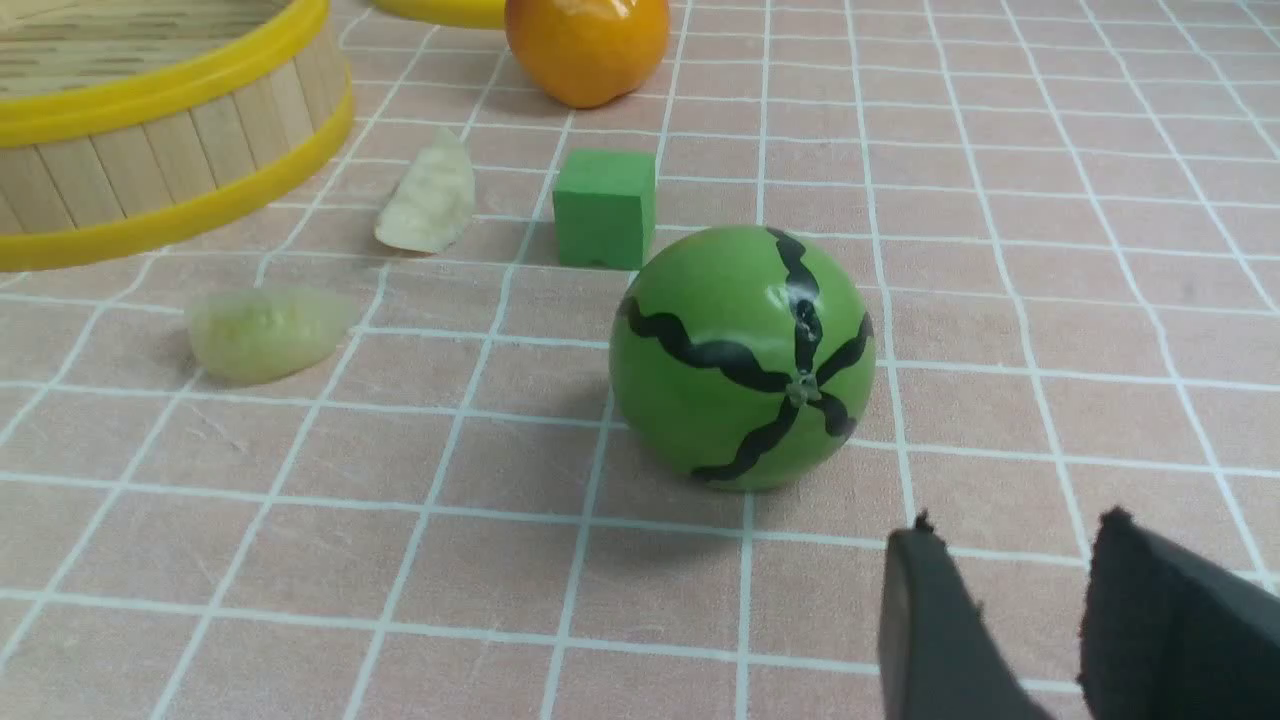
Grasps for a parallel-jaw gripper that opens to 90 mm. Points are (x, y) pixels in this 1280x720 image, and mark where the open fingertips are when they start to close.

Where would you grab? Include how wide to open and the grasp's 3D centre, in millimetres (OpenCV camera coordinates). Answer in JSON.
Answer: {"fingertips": [[583, 343], [903, 363]], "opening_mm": 90, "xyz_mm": [23, -7, 255]}

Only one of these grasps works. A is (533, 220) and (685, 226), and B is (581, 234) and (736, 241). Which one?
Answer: A

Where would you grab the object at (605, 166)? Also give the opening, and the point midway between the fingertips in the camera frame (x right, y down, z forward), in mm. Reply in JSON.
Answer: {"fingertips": [[539, 220], [679, 227]], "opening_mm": 58, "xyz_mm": [-20, -63, 371]}

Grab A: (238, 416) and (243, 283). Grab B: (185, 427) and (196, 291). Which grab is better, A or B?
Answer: A

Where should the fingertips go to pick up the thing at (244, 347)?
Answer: [[231, 418], [276, 278]]

